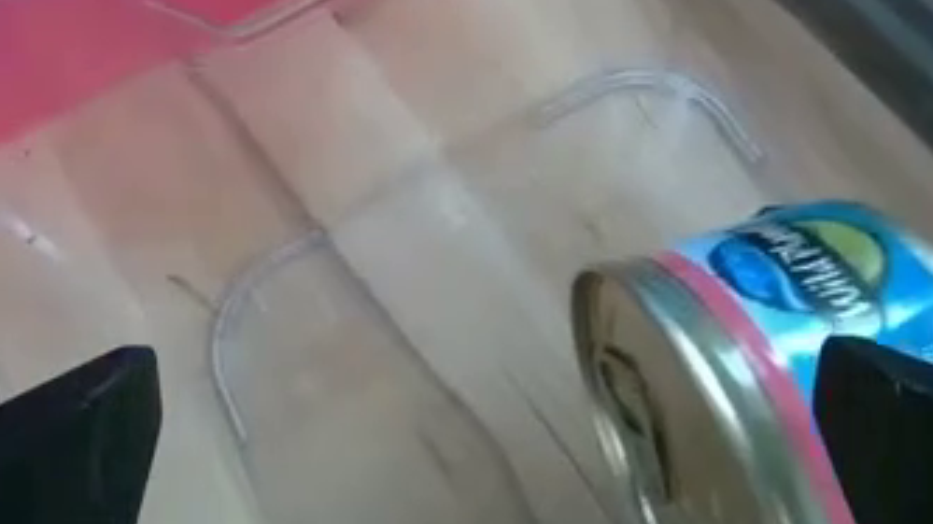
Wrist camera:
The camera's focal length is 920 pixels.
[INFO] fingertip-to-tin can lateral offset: Right 0.032 m
